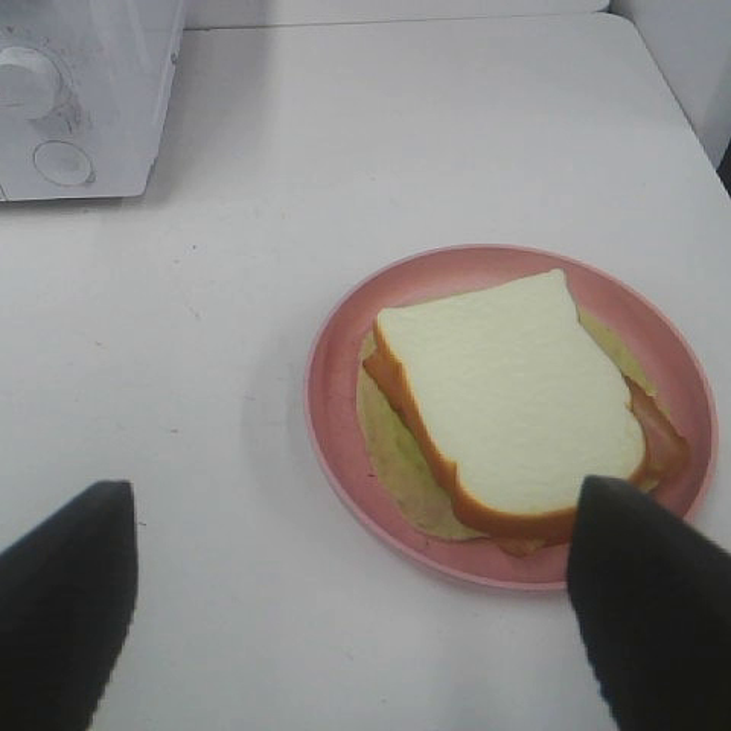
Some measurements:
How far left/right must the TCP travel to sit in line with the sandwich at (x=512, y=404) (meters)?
right by 0.080 m
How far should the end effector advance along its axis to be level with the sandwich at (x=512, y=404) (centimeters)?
around 22.3 cm
